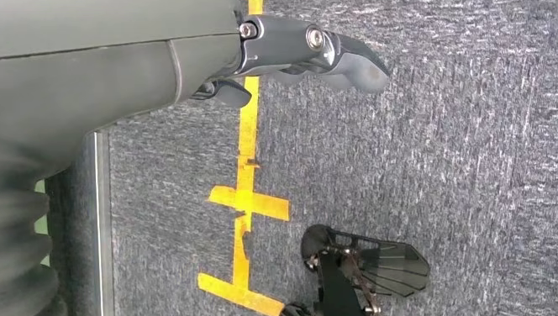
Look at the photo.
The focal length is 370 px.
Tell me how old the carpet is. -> I can't tell the carpet's age from a photo.
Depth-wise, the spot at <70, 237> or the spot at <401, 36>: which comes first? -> The spot at <401, 36>.
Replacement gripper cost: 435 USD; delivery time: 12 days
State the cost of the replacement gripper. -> The replacement gripper costs 435 USD.
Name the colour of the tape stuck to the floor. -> Yellow-orange
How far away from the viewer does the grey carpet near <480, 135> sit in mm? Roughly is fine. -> 578 mm.
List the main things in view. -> Robot arm with dark fingers, strips of tape, carpet, black ribbed fan-shaped part
